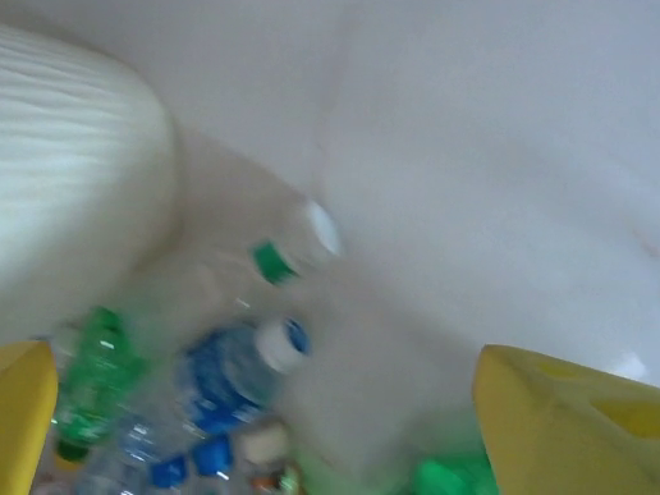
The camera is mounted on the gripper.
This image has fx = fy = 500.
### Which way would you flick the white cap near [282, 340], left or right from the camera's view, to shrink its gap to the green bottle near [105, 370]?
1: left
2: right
1

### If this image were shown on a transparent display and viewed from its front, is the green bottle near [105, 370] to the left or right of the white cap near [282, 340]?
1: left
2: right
1

